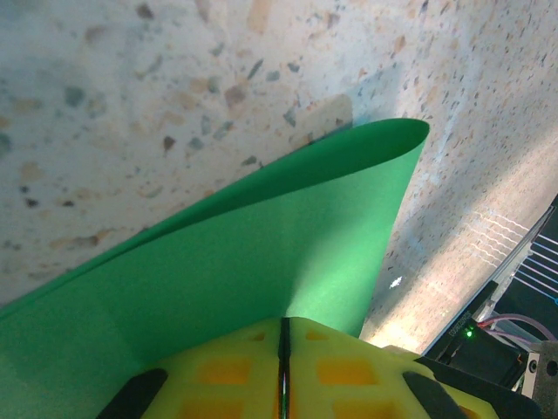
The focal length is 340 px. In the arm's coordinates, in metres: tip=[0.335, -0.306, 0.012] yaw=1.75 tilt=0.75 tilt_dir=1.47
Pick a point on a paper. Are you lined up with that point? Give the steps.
Paper: pixel (262, 253)
Spot straight below the gripper: (277, 327)
Gap right in the picture ≈ -0.006 m
Gap up in the picture ≈ 0.036 m
Picture right, in the arm's axes = (cos(yaw), sin(yaw)) = (cos(1.75), sin(1.75)) = (-0.178, 0.984)
Picture up, in the arm's axes = (-sin(yaw), cos(yaw)) = (-0.984, -0.178)
Move = gap right · picture right + gap up · picture up = -0.006 · (-0.178, 0.984) + 0.036 · (-0.984, -0.178) = (-0.034, -0.012) m
New position = tip + move = (0.335, -0.306) + (-0.034, -0.012) = (0.301, -0.318) m
Distance to move = √((-0.034)² + (-0.012)²) = 0.036 m
Lined up (within 0.02 m)? 0.036 ≥ 0.02, so no
